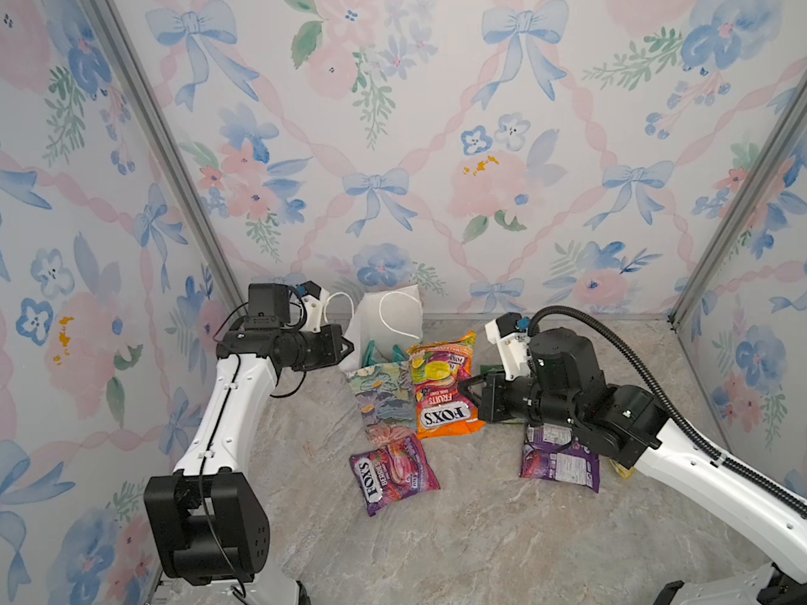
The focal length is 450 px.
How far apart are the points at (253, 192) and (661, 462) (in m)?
0.946
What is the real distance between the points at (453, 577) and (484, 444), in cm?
28.4
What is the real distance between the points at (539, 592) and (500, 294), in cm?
72.3
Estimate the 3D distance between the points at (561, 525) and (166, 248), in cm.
96.7
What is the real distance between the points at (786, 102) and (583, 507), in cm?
85.7
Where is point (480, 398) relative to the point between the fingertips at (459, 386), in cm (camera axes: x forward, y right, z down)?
-2.5, 2.8, 1.7
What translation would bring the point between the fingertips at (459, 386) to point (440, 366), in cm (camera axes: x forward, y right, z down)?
1.7, -3.0, -3.2
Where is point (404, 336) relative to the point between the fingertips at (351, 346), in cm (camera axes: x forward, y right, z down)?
-1.7, 10.2, -1.8
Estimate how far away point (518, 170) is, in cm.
96.0
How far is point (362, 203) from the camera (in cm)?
101.4
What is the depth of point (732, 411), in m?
1.052
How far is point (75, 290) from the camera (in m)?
0.666
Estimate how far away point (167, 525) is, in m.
0.444
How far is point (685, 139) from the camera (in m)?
0.906
